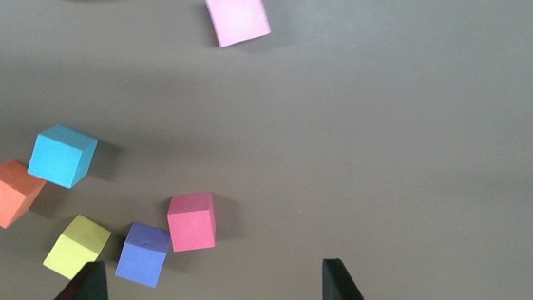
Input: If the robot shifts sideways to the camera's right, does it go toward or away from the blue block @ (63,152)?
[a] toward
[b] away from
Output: [b]
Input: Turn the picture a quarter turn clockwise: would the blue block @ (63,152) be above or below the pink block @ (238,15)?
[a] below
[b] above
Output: [b]
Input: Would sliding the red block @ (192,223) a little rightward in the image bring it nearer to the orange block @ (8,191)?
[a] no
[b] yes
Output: [a]
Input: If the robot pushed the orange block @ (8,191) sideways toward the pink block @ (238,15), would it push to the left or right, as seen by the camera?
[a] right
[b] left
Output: [a]
